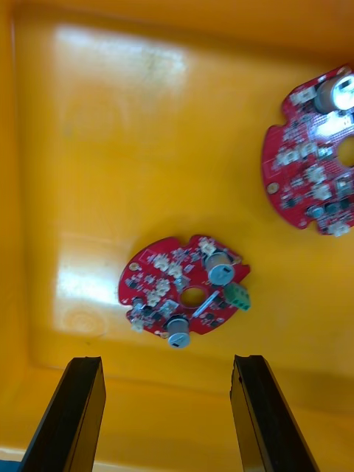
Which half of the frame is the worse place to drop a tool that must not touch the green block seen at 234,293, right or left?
Right
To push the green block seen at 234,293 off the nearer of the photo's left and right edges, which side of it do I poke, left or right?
Left
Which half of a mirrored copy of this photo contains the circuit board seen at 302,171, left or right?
Left
